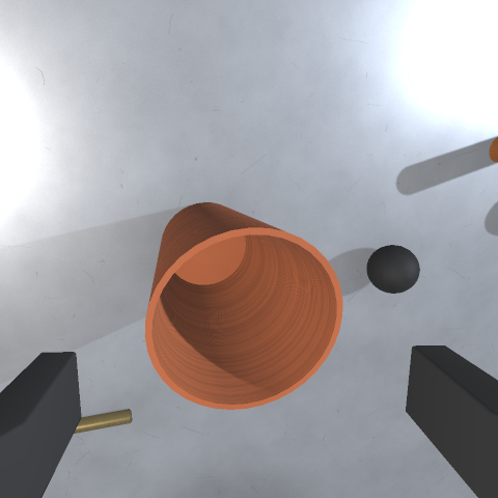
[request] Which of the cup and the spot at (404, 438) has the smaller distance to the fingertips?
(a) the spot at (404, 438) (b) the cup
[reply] (b) the cup
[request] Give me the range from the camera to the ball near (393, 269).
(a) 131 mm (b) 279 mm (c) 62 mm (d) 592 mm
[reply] (b) 279 mm
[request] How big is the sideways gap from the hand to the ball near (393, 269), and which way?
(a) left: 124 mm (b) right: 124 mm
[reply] (b) right: 124 mm
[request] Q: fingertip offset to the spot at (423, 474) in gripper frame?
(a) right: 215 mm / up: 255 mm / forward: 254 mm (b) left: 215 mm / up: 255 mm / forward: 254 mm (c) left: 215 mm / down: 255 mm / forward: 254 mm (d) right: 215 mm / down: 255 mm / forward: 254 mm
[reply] (d) right: 215 mm / down: 255 mm / forward: 254 mm
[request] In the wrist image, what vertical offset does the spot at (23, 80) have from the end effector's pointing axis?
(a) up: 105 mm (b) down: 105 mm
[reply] (a) up: 105 mm
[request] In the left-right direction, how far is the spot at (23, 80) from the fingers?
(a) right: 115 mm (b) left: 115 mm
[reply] (b) left: 115 mm
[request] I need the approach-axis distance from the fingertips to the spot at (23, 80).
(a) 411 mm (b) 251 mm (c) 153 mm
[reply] (c) 153 mm
